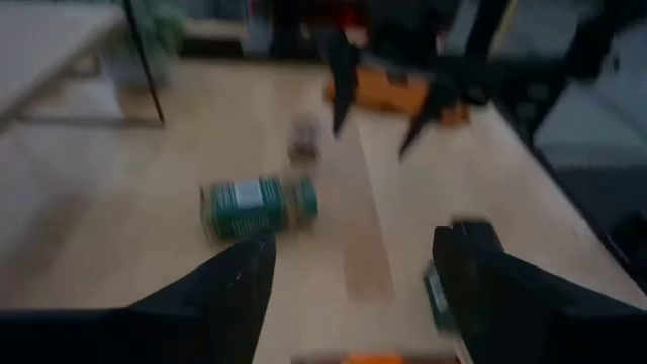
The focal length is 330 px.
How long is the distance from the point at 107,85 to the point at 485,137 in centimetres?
58.7

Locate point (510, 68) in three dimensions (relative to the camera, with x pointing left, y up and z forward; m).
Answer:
(-0.363, 0.230, 0.640)

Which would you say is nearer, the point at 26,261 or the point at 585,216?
the point at 26,261

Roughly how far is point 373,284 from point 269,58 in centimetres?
47.3

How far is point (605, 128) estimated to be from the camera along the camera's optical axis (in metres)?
2.14

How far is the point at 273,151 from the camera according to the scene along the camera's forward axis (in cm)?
42.2

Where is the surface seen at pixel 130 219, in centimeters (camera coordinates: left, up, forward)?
(19.4, -3.5, 32.5)

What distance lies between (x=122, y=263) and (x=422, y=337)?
0.27 meters

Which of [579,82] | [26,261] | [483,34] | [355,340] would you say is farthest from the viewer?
[579,82]

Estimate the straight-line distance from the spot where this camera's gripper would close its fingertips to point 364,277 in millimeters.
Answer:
203

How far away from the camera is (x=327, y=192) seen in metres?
0.38

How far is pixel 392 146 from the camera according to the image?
0.45m

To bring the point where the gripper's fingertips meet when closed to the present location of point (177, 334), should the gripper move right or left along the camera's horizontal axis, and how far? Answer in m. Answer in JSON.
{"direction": "left", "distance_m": 0.032}

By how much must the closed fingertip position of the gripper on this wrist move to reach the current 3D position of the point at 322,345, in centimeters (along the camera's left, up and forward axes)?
(1.2, -10.5, 14.4)

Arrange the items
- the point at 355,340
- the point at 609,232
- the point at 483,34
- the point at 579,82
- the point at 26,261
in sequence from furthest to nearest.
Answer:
1. the point at 579,82
2. the point at 483,34
3. the point at 609,232
4. the point at 26,261
5. the point at 355,340

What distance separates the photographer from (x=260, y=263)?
0.09m

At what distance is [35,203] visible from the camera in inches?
12.93

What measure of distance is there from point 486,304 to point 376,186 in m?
0.31

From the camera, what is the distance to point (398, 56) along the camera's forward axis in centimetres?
30.6

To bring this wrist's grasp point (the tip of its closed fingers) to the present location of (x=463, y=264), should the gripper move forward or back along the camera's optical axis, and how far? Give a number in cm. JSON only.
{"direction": "back", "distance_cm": 2.2}

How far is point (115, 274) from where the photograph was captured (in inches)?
11.05

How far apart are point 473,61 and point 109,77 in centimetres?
50.2

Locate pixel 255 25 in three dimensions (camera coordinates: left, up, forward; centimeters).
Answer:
(14.5, 32.7, 66.9)

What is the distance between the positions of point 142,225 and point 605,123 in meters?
2.82

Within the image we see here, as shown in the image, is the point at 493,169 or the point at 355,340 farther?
the point at 493,169

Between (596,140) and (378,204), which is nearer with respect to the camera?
(378,204)

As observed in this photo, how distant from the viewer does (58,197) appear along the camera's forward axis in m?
0.34
